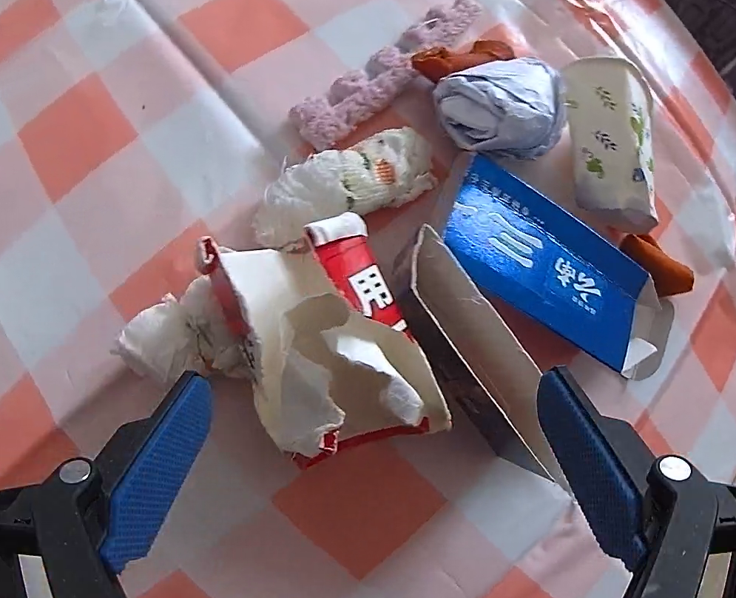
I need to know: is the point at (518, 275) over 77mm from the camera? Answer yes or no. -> Yes.
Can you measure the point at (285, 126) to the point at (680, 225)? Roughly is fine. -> 251mm.
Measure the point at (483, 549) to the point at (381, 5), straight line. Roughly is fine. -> 301mm.
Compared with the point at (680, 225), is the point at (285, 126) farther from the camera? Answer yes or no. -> No.
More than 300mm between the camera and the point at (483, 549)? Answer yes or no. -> No.
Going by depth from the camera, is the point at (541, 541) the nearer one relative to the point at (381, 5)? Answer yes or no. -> Yes.
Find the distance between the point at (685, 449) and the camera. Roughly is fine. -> 221mm.
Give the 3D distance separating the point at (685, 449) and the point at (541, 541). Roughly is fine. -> 114mm.
